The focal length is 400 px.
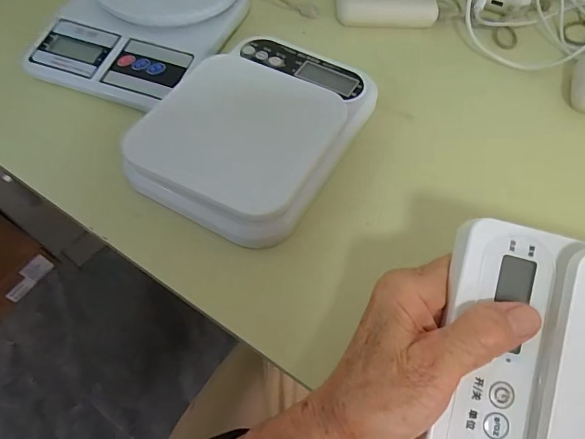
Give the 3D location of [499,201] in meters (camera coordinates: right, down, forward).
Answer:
(0.166, -0.015, 0.316)

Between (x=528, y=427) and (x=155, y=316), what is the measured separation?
0.97 m

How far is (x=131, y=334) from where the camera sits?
41.14 inches

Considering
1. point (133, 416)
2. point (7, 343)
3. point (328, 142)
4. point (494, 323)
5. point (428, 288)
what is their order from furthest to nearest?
point (7, 343) → point (133, 416) → point (328, 142) → point (428, 288) → point (494, 323)

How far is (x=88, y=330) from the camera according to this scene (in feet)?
3.51

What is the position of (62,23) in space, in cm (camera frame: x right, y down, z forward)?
(-22.1, -19.0, 40.2)

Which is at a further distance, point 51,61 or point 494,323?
point 51,61

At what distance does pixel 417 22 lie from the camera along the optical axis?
418mm

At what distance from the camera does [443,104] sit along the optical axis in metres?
0.37

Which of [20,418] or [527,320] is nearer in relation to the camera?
[527,320]

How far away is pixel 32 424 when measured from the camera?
3.050ft

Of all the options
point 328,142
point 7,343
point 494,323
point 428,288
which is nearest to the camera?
point 494,323

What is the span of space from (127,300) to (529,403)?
1052mm

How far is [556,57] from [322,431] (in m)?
0.42

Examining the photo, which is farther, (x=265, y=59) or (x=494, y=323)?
(x=265, y=59)

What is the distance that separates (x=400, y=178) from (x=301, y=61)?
0.479 ft

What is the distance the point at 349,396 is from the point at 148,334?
0.94 m

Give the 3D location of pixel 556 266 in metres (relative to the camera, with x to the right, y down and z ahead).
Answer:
(0.134, 0.024, 0.200)

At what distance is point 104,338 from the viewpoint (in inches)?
41.49

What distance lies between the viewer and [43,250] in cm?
107.9

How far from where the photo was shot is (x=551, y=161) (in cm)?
33.5

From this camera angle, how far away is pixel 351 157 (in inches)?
12.87

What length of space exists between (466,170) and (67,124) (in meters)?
0.64
